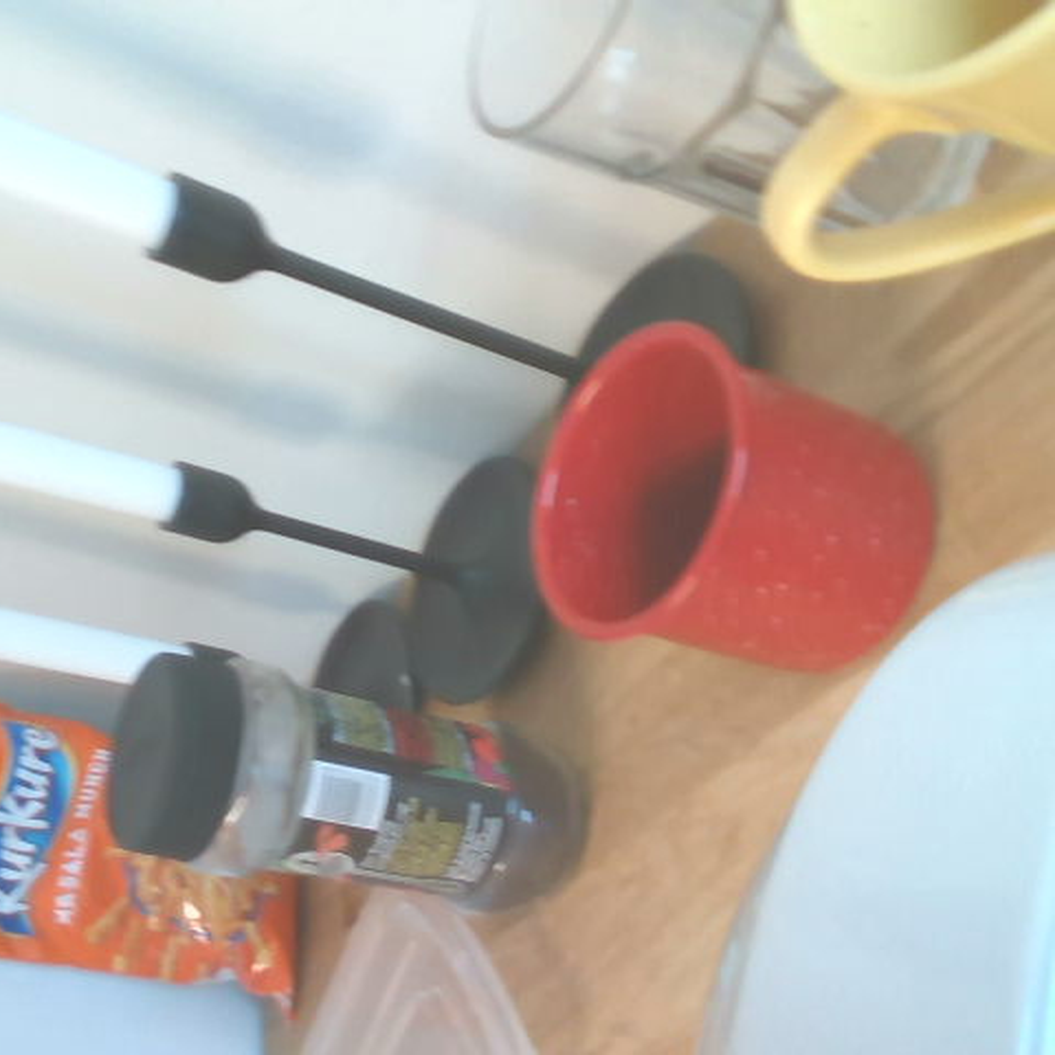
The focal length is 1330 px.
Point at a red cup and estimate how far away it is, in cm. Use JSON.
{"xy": [726, 506], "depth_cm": 31.5}
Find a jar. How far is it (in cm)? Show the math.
Pixel: (352, 794)
Endpoints: (115, 737), (580, 854)
Size in pixels = √((580 - 115)² + (854 - 737)²) = 479 px
Actual size ≈ 15.8 cm
Distance = focal length · actual size / size in pixels = 1330 · 15.8 / 479 = 43.9 cm
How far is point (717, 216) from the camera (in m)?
0.467
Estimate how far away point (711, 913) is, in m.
0.388
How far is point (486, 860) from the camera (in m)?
0.436
